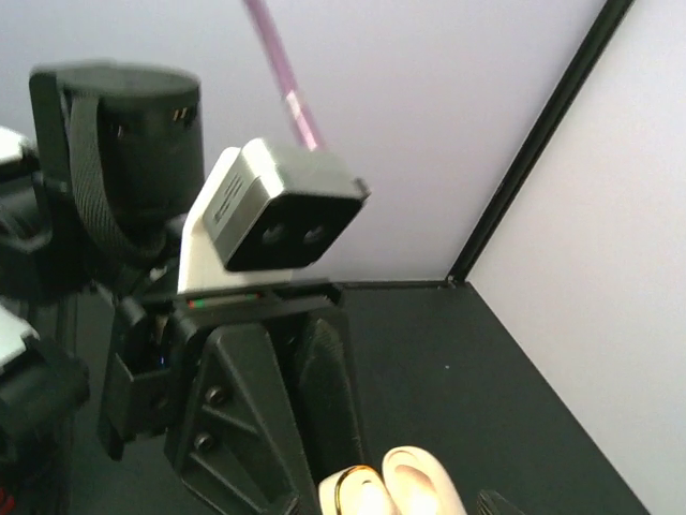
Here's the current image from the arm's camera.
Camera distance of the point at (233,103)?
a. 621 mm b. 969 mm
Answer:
a.
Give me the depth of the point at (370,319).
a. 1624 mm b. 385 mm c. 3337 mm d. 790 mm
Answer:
d.
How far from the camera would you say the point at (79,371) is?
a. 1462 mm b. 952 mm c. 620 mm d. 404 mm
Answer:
d.
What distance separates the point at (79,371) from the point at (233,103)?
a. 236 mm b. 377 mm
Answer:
b.
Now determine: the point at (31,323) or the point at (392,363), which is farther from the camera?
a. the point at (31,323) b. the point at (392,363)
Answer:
b.
